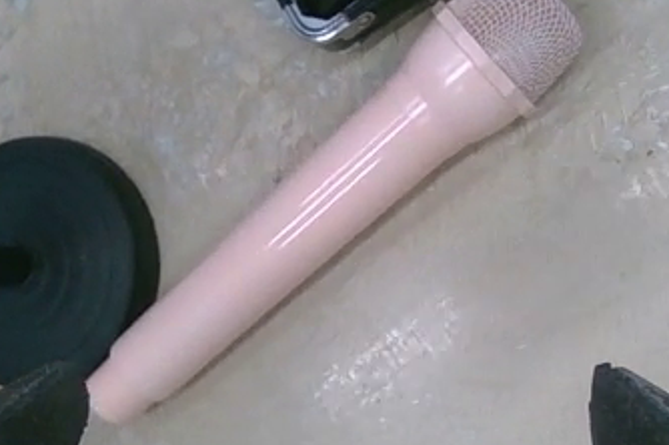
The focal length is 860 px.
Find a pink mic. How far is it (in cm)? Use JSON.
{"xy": [497, 49], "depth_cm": 27.9}
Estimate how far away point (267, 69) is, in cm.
34.8
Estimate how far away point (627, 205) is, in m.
0.313
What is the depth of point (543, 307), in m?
0.321
